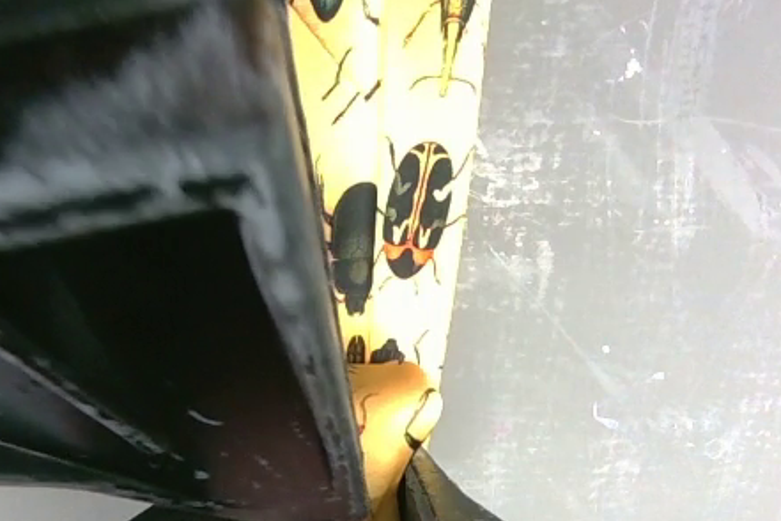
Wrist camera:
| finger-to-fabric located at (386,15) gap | 86 mm |
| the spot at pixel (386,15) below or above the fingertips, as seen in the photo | above |
